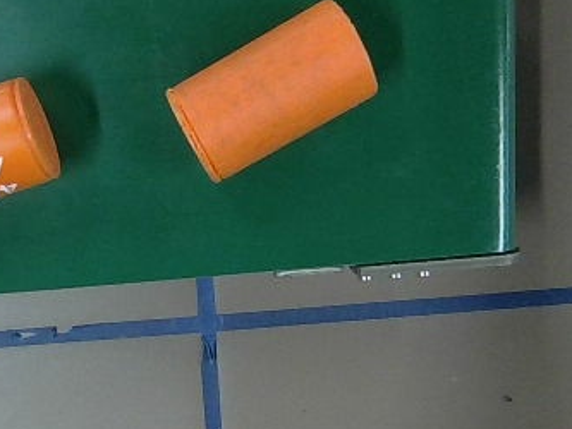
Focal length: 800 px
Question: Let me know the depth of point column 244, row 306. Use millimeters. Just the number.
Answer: 459

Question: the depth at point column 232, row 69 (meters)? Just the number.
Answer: 0.347

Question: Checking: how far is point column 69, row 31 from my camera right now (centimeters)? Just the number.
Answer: 36.3

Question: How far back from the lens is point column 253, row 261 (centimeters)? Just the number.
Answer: 38.4

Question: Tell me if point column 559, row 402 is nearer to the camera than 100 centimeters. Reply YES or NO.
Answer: YES

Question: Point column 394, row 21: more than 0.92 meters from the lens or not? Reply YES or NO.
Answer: NO

